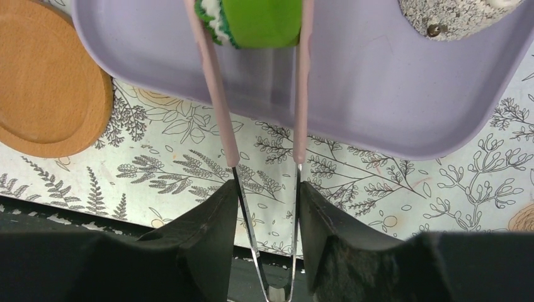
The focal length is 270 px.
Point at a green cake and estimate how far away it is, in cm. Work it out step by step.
Pixel: (247, 23)
Endpoints: (204, 24), (300, 24)
Span in the image = 300 - 204 = 96 px
True span ≈ 4.0 cm
Depth = focal length · true span / span in the image = 270 · 4.0 / 96 = 11.2 cm
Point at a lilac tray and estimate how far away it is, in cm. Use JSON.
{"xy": [407, 90], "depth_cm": 15.1}
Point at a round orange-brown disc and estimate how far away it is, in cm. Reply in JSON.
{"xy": [56, 91], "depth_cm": 15.5}
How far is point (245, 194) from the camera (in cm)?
17.9
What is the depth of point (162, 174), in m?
0.177
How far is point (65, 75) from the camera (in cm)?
15.2
